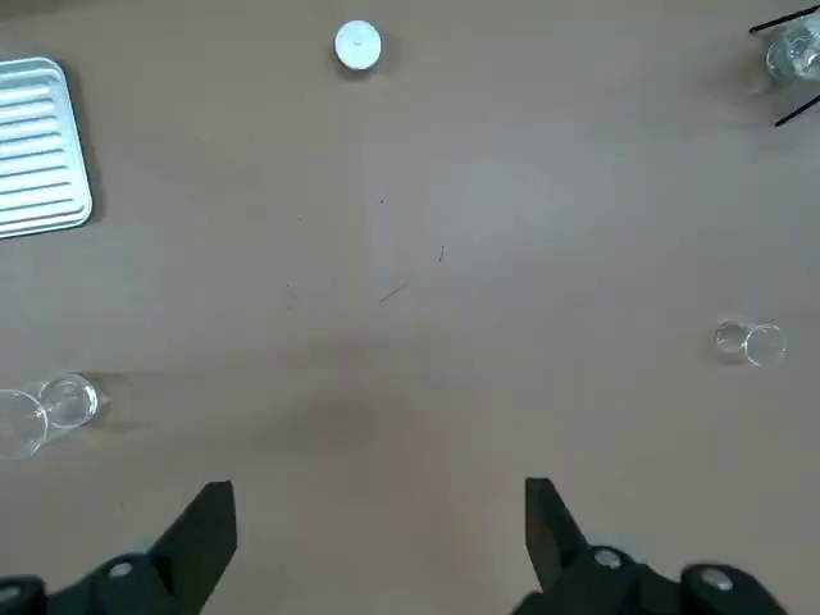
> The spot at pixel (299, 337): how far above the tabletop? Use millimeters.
0
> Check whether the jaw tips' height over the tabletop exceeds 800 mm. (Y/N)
N
